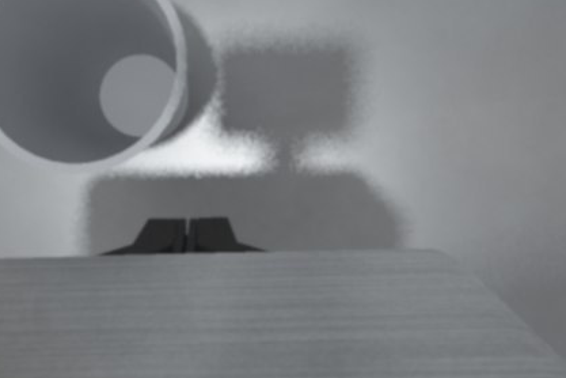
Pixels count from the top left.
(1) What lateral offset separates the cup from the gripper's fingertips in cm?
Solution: Left 5.1 centimeters.
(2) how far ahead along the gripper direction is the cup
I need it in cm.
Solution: Approx. 8.1 centimeters.
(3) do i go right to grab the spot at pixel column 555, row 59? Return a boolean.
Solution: True
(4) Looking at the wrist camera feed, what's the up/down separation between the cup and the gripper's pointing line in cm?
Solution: Up 4.9 centimeters.
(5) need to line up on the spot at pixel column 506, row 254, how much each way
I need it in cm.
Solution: Right 15.0 centimeters, then down 4.4 centimeters.
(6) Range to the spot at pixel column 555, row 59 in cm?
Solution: Approx. 23.7 centimeters.
